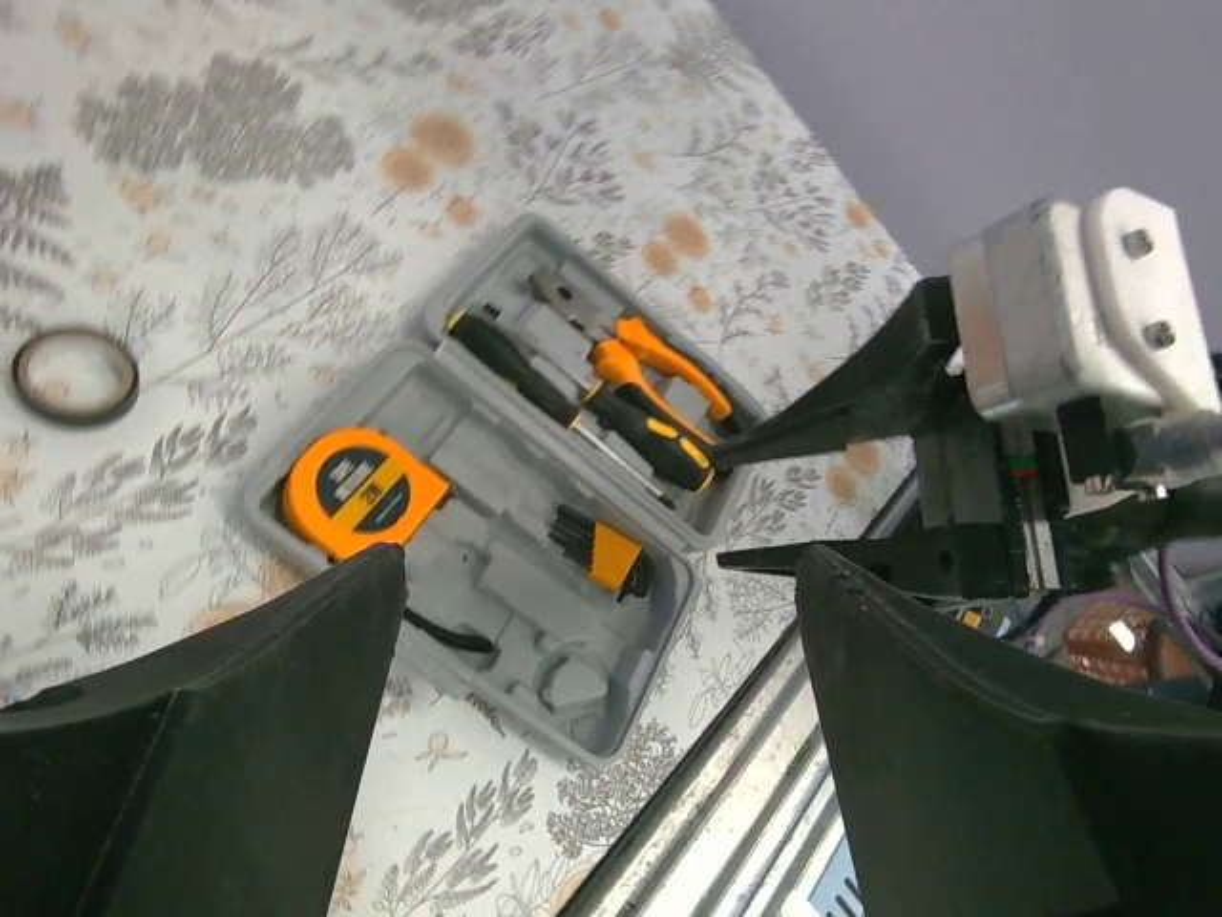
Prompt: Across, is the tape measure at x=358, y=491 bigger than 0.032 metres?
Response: Yes

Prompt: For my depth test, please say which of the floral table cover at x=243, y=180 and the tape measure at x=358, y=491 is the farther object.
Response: The floral table cover

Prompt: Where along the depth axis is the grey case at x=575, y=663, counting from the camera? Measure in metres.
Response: 0.355 metres

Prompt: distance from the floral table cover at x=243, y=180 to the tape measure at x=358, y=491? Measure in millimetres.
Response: 188 millimetres

